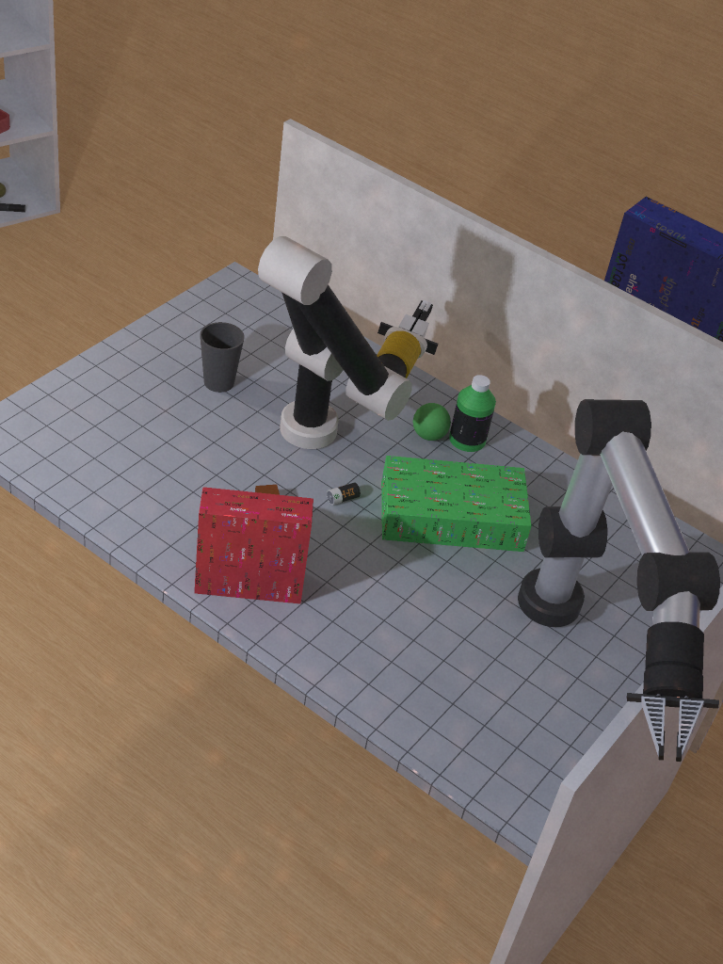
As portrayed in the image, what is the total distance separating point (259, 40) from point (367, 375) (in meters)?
2.979

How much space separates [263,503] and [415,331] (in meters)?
0.582

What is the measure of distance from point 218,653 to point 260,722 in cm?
19.3

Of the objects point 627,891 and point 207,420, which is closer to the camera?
point 207,420

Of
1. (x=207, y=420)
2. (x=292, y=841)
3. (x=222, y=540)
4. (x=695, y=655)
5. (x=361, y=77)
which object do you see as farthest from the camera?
(x=361, y=77)

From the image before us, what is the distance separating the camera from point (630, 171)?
4.511 meters

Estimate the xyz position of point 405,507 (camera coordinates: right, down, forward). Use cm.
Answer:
(7.1, 4.2, 221.2)

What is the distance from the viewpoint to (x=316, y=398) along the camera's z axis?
2319 millimetres

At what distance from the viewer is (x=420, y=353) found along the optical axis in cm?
243.4

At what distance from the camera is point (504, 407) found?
2.677 meters

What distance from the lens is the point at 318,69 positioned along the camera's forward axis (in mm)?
4754

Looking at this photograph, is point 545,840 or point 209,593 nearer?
point 545,840

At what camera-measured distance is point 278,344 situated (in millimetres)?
2574

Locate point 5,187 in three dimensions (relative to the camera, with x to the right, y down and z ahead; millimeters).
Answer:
(-1022, -844, 3928)

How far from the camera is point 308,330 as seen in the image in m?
2.179

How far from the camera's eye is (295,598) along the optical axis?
211.2 centimetres

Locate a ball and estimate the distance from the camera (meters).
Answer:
(431,422), 2.383 meters

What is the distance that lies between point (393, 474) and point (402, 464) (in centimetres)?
3.1
